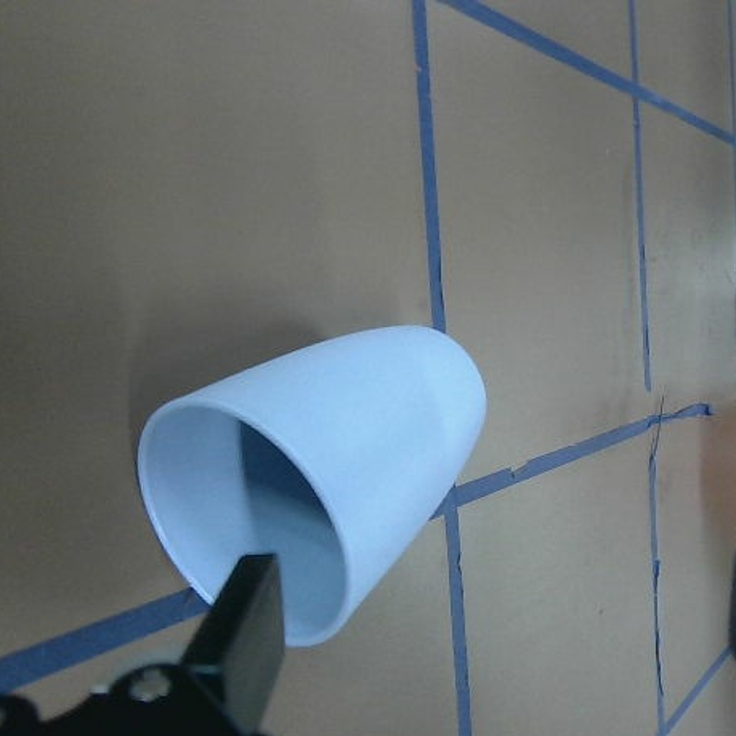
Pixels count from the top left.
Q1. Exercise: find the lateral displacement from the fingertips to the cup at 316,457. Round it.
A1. 5 cm to the left.

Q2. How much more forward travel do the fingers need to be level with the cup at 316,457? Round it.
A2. 3 cm in the pointing direction.

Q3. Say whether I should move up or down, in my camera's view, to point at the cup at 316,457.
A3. It's up.

